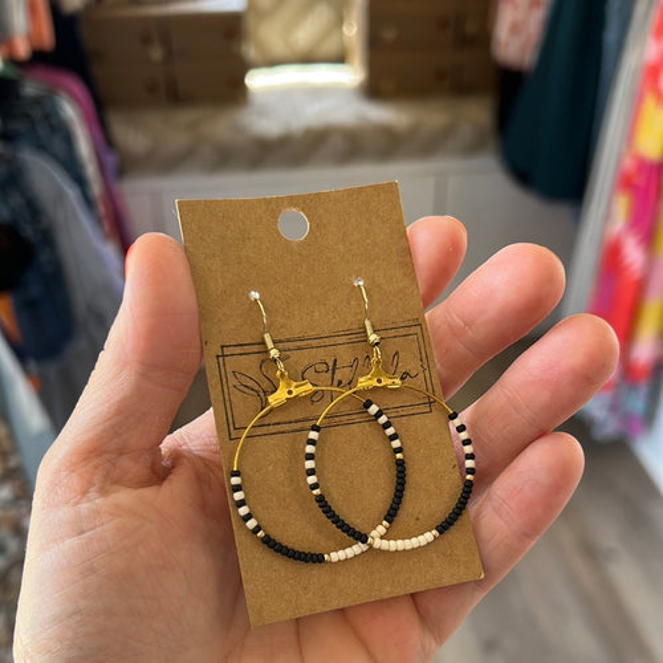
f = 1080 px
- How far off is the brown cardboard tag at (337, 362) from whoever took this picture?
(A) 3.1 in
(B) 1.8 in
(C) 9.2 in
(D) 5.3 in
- C
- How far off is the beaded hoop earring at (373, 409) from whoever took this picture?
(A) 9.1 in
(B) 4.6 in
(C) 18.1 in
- A
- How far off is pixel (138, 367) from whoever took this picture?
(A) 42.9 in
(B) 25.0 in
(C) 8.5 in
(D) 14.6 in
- C
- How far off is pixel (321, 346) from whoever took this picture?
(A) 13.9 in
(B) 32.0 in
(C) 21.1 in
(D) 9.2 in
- D
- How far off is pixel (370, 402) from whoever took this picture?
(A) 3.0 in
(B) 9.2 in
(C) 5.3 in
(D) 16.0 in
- B
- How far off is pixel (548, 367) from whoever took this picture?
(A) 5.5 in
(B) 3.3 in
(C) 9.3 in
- C
